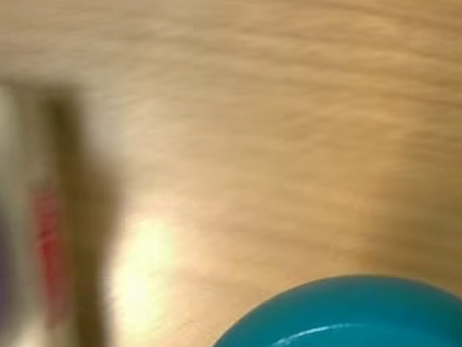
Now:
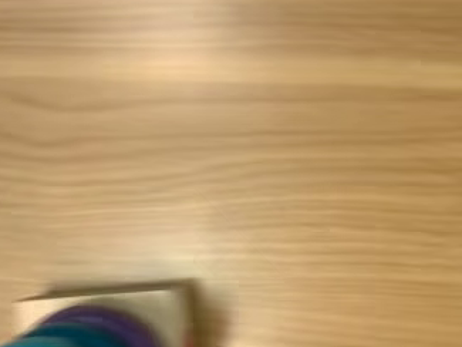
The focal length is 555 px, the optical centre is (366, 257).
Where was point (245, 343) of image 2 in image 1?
[162, 225]
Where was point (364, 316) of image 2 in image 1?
[390, 200]
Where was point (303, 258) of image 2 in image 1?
[289, 73]
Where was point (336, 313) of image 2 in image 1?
[338, 188]
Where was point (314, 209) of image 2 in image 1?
out of view
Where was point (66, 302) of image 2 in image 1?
out of view
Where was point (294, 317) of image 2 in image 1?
[260, 187]
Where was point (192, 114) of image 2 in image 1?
out of view
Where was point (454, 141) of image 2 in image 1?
out of view
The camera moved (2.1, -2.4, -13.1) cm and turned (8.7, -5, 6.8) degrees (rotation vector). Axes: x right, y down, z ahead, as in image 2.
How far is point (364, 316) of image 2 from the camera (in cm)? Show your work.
Same point in image 1: (390, 200)
Lens distortion: small
Corrected for the turn = (390, 200) rotated by (-8.7, 5, -6.8) degrees = (437, 279)
Disparity in x = 437 - 364 = 73 px
Pixels from centre = 437 - 366 = 71 px
Depth = (focal length · move right - pixels from centre · move ahead) / disparity = (555 · 2.1 - 71 · (-13.1)) / 73 = (1165.5 - (-930.1)) / 73 = 2095.6 / 73 = 28.7 cm
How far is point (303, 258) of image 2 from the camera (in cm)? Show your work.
Same point in image 1: (289, 73)
Lens distortion: small
Corrected for the turn = (289, 73) rotated by (-8.7, 5, -6.8) degrees = (324, 171)
Disparity in y = 171 - 258 = -87 px
Pixels from centre = 171 - 257 = -86 px
Depth = (focal length · move down - pixels from centre · move ahead) / disparity = (555 · (-2.4) - (-86) · (-13.1)) / (-87) = (-1332 - 1126.6) / (-87) = -2458.6 / (-87) = 28.3 cm
